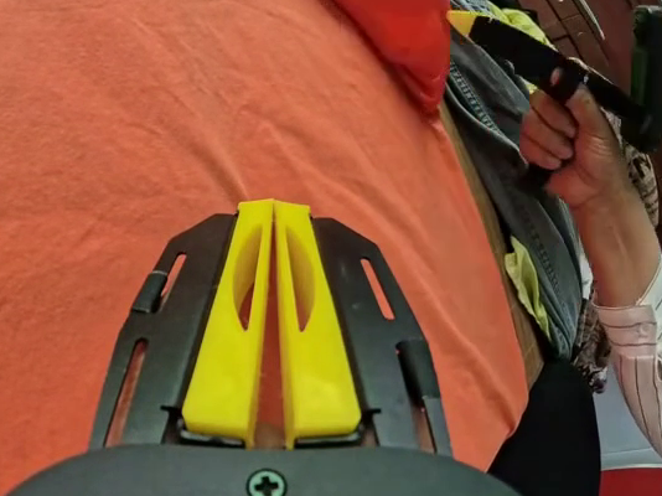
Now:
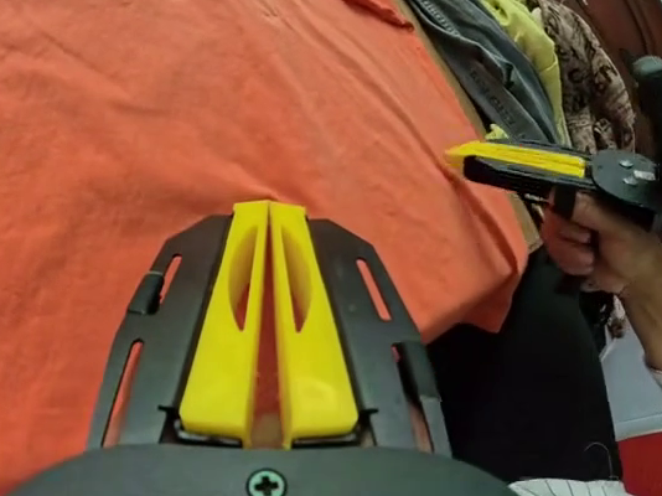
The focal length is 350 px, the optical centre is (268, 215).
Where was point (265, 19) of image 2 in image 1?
hidden
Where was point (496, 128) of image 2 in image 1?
[518, 247]
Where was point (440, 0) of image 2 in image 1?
[475, 74]
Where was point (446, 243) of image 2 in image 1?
hidden
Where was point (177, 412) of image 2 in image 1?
on the gripper
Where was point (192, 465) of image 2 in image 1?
on the gripper
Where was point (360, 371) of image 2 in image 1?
on the gripper
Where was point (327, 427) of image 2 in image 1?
on the gripper
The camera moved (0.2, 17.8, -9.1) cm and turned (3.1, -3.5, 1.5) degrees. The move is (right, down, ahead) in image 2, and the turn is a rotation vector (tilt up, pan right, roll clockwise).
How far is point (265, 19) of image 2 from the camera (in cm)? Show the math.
Same point in image 1: hidden, so can't triangulate
Estimated depth: about 25.6 cm
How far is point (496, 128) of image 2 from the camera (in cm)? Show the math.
Same point in image 1: (518, 247)
Lens distortion: too large to triangulate
Estimated depth: about 44.1 cm
